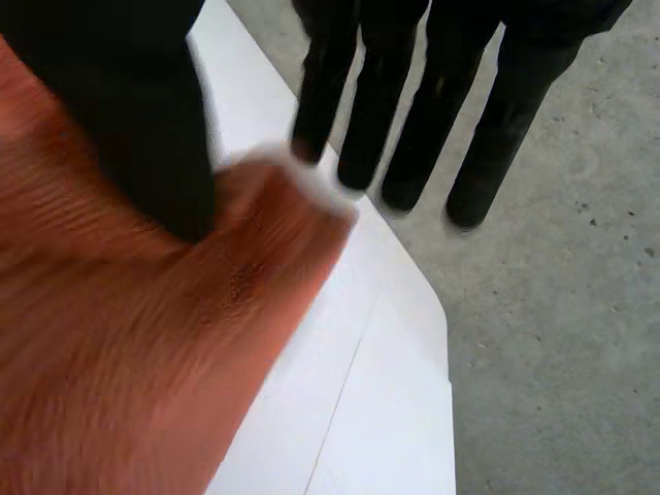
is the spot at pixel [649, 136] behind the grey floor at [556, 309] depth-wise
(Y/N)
N
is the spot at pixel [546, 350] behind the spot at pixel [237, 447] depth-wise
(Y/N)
Y
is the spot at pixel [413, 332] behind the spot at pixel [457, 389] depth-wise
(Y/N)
N
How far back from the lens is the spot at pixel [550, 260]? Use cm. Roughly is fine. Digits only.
51
